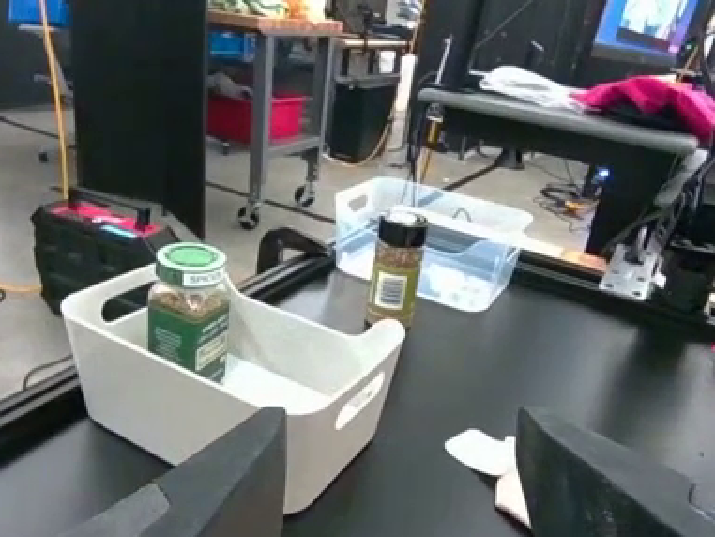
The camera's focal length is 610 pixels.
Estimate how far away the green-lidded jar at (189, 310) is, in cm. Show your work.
Physical size ≈ 5.4 cm
Opposite edges: (146, 307), (228, 314)
Apparent size = √((228 - 146)² + (314 - 307)²) = 82 px
Distance = focal length × physical size / apparent size = 610 × 5.4 / 82 = 40.2 cm
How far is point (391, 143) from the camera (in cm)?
465.6
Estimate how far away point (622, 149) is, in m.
0.95
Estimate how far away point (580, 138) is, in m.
0.98
